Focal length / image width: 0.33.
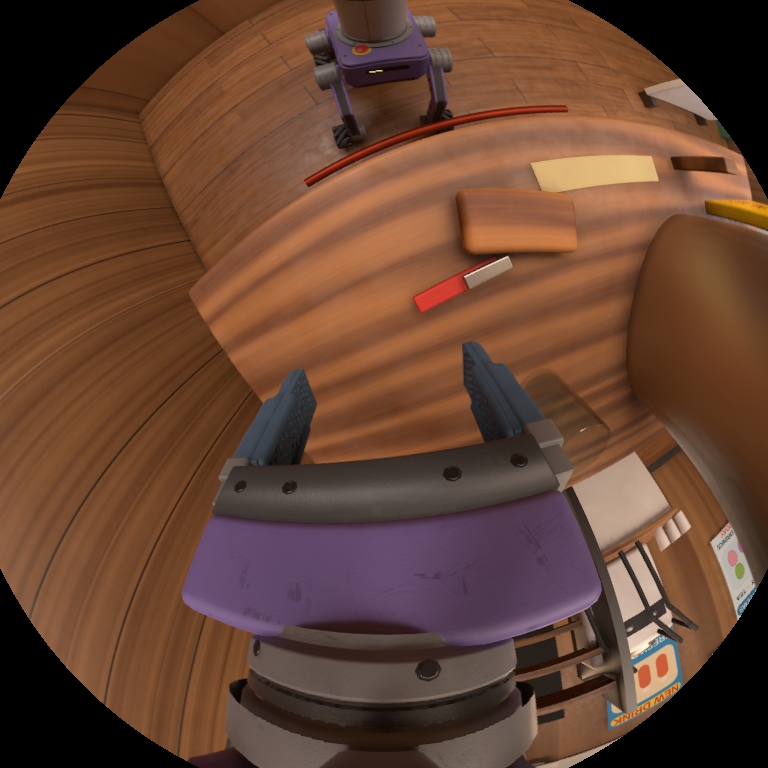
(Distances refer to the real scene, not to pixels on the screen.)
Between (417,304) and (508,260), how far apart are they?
9.5 cm

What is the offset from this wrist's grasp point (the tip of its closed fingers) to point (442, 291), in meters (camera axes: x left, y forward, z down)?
(-0.053, 0.066, -0.079)

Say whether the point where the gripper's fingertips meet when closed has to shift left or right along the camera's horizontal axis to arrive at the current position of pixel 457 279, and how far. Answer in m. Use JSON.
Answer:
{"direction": "right", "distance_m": 0.066}

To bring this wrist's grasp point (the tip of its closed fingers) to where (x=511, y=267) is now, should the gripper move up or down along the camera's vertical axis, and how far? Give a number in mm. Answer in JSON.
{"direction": "up", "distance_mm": 100}

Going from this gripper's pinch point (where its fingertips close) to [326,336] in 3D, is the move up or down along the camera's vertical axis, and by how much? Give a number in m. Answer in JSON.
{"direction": "up", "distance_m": 0.044}

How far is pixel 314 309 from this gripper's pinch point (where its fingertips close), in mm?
131

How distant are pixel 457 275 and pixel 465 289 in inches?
0.59

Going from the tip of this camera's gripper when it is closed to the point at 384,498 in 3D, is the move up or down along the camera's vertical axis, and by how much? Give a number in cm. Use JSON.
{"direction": "down", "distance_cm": 3.2}

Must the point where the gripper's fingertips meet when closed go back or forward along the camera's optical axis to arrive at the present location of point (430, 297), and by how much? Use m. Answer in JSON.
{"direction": "forward", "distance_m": 0.069}

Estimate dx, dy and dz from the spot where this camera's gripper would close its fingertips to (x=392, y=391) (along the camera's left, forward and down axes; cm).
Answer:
(-0.9, 13.5, 1.4)

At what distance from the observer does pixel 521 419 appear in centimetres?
8.1

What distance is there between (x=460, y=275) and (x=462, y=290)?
14 millimetres

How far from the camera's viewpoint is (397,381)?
0.281 metres

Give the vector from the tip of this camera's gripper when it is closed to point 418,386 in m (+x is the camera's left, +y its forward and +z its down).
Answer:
(-0.038, 0.130, 0.008)

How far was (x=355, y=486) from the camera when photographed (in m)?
0.061

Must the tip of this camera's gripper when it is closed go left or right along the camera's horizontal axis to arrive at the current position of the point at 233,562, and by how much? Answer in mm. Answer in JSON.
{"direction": "left", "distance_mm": 36}

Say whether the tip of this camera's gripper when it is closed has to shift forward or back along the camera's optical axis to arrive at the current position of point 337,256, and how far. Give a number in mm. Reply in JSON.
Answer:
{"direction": "forward", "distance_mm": 59}

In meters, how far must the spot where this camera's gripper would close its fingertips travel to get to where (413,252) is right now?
0.128

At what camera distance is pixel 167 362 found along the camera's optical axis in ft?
2.086

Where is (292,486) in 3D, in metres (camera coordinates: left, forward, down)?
(0.025, 0.063, 0.028)
